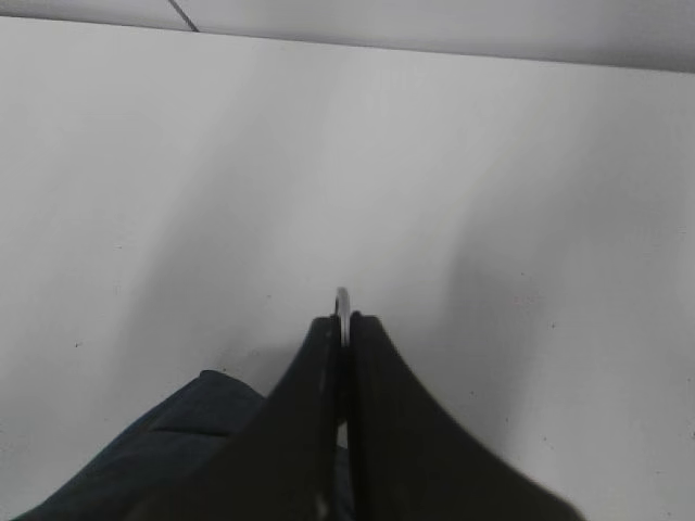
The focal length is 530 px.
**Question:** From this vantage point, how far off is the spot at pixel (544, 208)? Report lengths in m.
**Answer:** Roughly 0.327 meters from the viewpoint.

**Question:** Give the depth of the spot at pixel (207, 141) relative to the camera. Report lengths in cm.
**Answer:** Close to 40.9 centimeters.

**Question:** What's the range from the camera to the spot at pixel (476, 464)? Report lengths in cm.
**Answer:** Depth: 6.7 centimeters.

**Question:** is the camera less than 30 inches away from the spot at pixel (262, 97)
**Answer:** Yes.

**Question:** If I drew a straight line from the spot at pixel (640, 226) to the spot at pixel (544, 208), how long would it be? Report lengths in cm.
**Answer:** Close to 5.2 centimeters.

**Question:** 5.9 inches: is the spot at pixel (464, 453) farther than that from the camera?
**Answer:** No.

